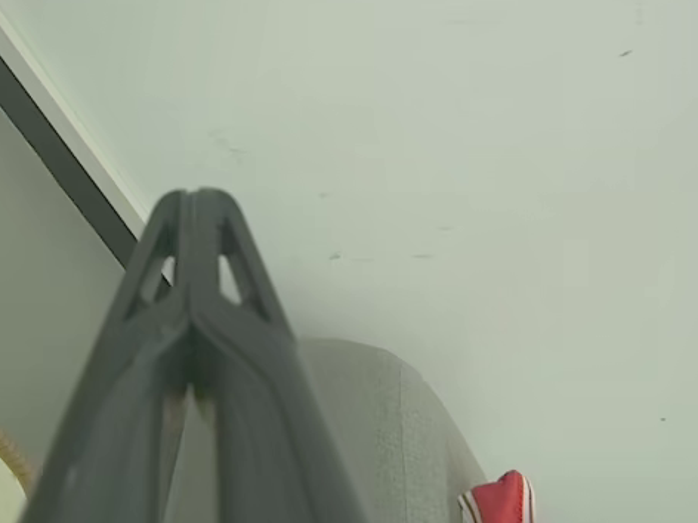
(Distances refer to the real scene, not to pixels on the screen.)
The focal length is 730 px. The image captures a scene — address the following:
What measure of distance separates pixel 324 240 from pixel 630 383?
1.473ft

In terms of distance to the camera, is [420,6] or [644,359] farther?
[644,359]

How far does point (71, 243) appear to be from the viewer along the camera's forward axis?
0.801 m

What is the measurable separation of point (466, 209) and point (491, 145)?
83mm

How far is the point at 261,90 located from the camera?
0.705 metres

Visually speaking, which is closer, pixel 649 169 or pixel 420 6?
pixel 420 6

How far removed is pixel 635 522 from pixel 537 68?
0.826 m

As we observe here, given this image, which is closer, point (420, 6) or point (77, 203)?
point (420, 6)

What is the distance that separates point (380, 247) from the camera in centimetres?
84.9

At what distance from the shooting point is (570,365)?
0.987 metres

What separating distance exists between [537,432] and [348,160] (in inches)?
20.72

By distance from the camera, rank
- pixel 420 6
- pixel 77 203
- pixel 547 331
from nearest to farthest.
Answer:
pixel 420 6 → pixel 77 203 → pixel 547 331

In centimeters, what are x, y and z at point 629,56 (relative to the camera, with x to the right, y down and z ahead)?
(25.3, -18.8, 70.1)

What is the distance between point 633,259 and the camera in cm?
86.7

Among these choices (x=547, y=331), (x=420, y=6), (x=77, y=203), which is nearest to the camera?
(x=420, y=6)

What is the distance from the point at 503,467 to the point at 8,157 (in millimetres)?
828

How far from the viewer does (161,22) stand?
0.648 m

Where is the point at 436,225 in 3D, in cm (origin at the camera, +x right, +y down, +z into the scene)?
(9.5, -4.1, 83.0)

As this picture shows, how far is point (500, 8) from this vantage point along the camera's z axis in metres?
0.662

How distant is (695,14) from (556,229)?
0.840 ft

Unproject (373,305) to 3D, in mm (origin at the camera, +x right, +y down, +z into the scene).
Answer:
(28, 52, 911)

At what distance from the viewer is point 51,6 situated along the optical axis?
2.062 feet

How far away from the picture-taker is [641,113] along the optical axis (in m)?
0.740
